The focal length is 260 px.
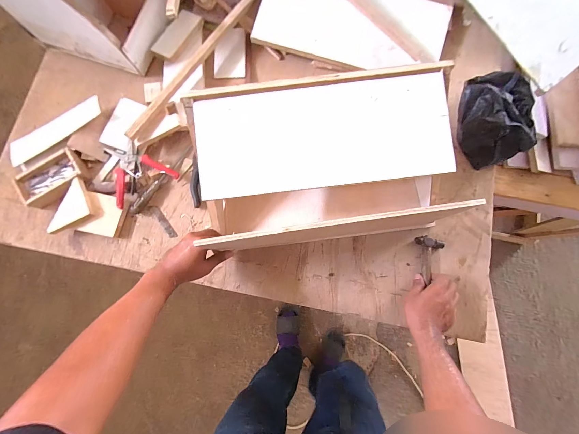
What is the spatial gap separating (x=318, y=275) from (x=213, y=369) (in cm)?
96.6

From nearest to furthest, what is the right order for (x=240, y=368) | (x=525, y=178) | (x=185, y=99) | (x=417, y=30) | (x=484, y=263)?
(x=185, y=99) → (x=484, y=263) → (x=417, y=30) → (x=525, y=178) → (x=240, y=368)

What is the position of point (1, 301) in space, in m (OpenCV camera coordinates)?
(-1.392, 0.408, 1.262)

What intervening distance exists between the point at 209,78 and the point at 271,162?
352 mm

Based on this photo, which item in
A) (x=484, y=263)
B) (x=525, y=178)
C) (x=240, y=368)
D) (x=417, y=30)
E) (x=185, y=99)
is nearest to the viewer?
(x=185, y=99)

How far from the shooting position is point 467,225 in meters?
0.598

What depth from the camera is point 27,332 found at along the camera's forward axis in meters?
1.174

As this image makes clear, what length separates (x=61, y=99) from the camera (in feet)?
2.182

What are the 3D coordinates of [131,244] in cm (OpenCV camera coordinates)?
(-36.8, 6.4, 60.9)

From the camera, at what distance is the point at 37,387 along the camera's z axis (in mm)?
275

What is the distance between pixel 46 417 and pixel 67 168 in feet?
1.833

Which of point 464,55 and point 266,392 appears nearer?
point 464,55

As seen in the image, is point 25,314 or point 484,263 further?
point 25,314

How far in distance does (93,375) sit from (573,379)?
180.3cm

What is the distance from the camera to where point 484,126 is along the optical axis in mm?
563

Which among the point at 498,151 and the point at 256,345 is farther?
the point at 256,345

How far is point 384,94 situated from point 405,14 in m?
0.397

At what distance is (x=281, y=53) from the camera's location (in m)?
0.684

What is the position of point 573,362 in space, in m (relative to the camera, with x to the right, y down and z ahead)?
(1.275, 0.657, 1.173)

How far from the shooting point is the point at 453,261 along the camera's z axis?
58.7 centimetres

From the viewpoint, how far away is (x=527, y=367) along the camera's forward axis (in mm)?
1174

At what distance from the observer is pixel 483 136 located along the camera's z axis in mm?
572

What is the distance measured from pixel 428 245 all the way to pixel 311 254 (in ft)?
0.847
